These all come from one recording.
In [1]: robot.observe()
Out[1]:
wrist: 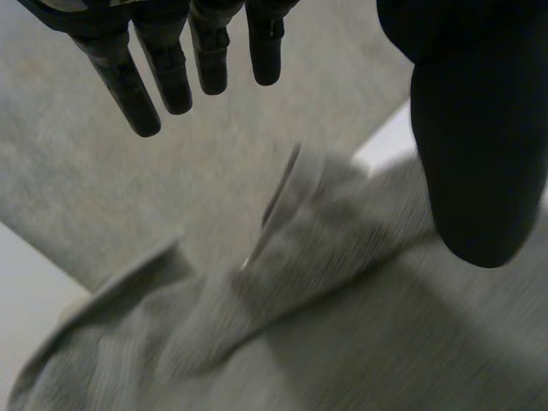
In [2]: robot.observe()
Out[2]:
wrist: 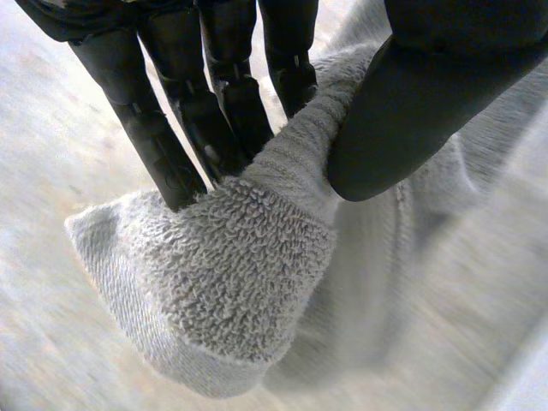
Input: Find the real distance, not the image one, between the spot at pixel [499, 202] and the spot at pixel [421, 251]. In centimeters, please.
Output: 17.1 centimeters
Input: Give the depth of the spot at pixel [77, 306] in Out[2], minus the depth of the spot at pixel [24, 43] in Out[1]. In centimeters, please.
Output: 11.3 centimeters
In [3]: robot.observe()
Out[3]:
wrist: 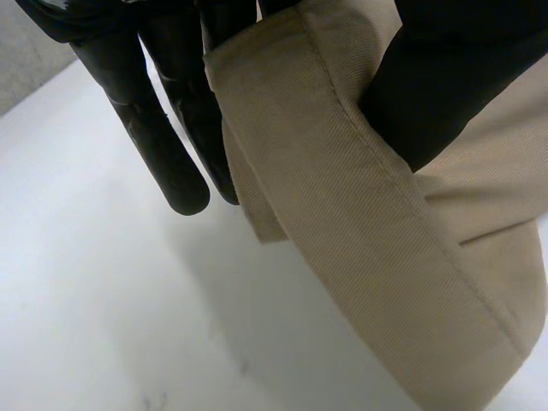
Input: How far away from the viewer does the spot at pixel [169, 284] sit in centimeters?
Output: 18.3 centimeters
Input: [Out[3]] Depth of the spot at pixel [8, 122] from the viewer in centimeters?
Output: 48.9 centimeters
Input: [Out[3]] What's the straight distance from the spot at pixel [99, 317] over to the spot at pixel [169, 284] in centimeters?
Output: 4.6 centimeters
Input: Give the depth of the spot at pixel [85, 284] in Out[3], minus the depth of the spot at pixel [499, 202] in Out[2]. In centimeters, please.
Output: -38.1 centimeters
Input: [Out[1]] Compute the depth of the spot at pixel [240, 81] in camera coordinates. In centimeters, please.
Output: 51.5 centimeters
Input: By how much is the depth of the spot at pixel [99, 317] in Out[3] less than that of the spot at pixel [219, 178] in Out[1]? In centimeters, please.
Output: 34.4 centimeters
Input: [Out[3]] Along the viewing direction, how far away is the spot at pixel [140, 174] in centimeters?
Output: 25.8 centimeters
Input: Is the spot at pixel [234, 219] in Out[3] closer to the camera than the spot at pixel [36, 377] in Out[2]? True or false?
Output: true
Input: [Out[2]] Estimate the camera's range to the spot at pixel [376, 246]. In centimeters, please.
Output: 57.3 centimeters
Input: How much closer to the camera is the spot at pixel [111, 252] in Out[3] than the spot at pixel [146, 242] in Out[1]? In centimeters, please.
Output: 30.4 centimeters
